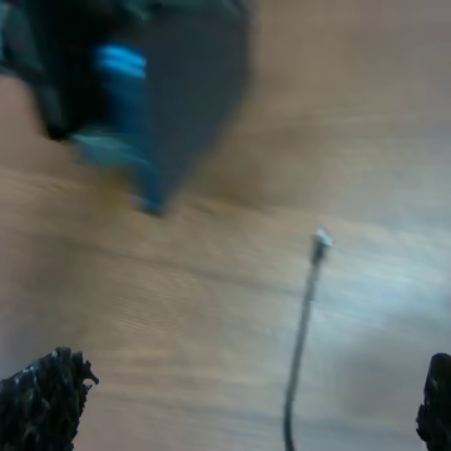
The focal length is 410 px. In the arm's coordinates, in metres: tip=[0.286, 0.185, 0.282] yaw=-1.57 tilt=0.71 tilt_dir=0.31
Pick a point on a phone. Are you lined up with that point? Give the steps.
Phone: at (179, 87)
Going straight down, the gripper lands at: (340, 336)
Error right in the picture ≈ -0.045 m
Error up in the picture ≈ 0.106 m
Picture right, in the arm's axes = (cos(yaw), sin(yaw)) = (cos(-1.57), sin(-1.57)) = (0.001, -1.000)
Picture up, in the arm's axes = (-sin(yaw), cos(yaw)) = (1.000, 0.001)
Move = error right · picture right + error up · picture up = -0.045 · (0.001, -1.000) + 0.106 · (1.000, 0.001) = (0.106, 0.045) m
New position = tip + move = (0.286, 0.185) + (0.106, 0.045) = (0.392, 0.230) m
Length of the move = √(0.106² + 0.045²) = 0.115 m
Lined up (within 0.02 m)? 0.115 ≥ 0.02, so no
